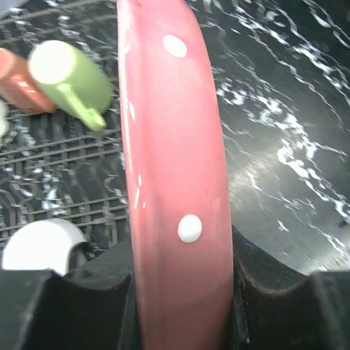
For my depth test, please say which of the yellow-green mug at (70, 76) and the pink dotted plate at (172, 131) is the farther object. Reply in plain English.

Looking at the yellow-green mug at (70, 76) and the pink dotted plate at (172, 131), the one further back is the yellow-green mug.

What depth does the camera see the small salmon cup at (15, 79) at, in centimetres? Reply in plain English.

The distance from the camera to the small salmon cup at (15, 79) is 41.5cm.

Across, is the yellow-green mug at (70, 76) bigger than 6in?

no

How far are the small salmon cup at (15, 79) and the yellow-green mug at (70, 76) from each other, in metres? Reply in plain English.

The distance separating the small salmon cup at (15, 79) and the yellow-green mug at (70, 76) is roughly 0.090m.

